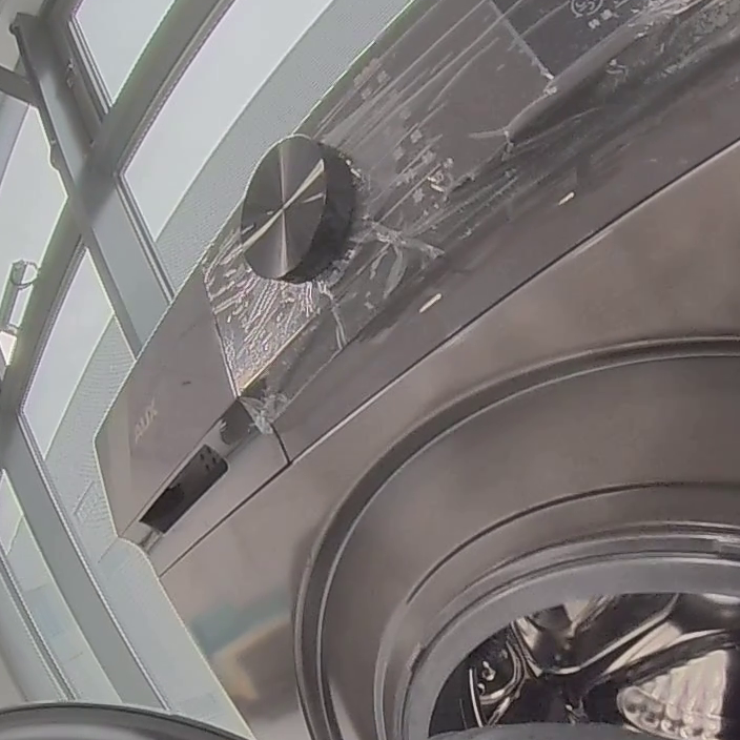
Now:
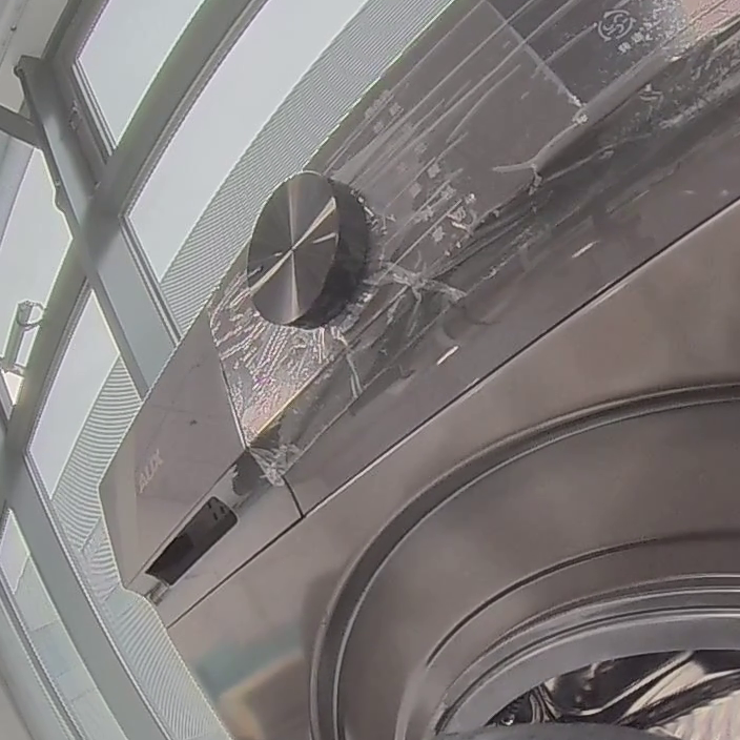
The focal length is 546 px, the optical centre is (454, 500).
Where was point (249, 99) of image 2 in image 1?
[248, 58]
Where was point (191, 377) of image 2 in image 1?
[185, 339]
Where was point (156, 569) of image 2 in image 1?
[149, 518]
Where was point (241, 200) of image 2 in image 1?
[236, 159]
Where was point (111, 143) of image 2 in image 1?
[108, 101]
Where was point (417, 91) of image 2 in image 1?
[403, 62]
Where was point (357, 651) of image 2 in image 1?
[340, 593]
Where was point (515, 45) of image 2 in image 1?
[494, 19]
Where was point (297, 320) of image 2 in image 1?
[286, 275]
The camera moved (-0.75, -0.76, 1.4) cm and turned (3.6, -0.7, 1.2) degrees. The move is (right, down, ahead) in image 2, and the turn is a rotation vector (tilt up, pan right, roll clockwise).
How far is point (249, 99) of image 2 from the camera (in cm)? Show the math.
Match in image 1: (248, 58)
Lens distortion: too large to triangulate
Estimated depth ~ 111.8 cm
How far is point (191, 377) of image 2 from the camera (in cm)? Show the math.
Match in image 1: (185, 339)
Lens distortion: too large to triangulate
Estimated depth ~ 26.5 cm
